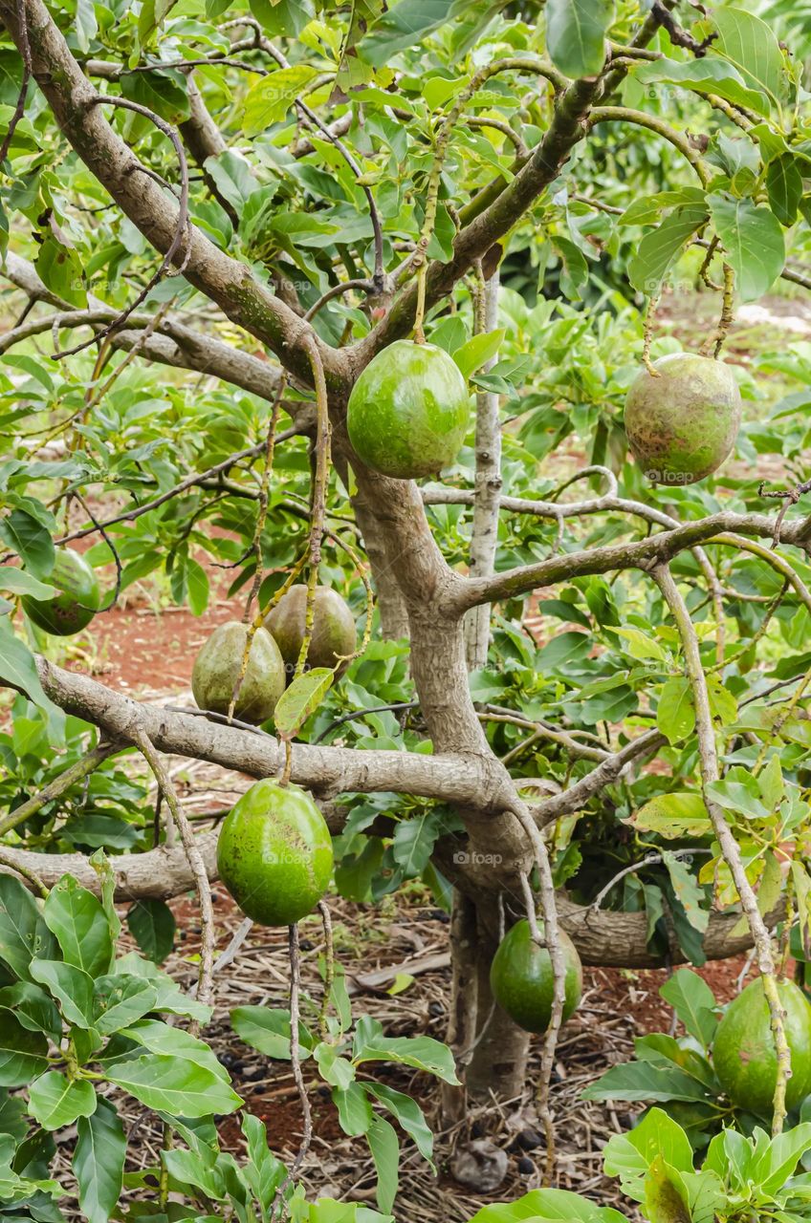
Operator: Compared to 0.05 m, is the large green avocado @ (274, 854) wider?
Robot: Yes.
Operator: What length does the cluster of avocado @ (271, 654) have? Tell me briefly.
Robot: 0.20 m or so.
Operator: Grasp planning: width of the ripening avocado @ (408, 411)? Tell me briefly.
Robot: About 0.10 m across.
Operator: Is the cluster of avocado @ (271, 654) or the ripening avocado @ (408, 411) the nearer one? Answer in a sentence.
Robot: That's the ripening avocado.
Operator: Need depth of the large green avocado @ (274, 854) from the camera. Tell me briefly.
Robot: Approximately 1.53 m.
